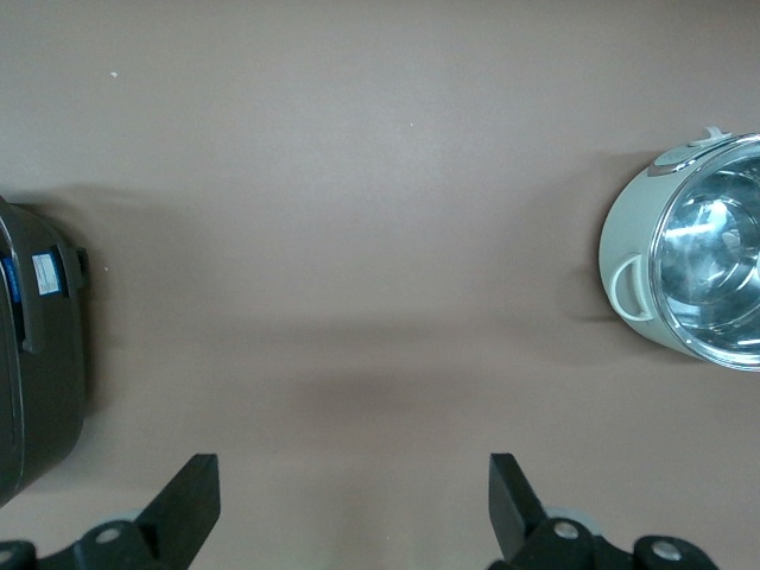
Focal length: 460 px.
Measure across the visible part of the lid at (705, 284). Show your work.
Physical size ~ 20.1 cm
Edge pixels: (705, 162), (705, 358)
Size in the image = 358 - 162 = 196 px
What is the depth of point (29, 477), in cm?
51.3
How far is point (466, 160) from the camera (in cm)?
58.0
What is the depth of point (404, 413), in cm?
63.0
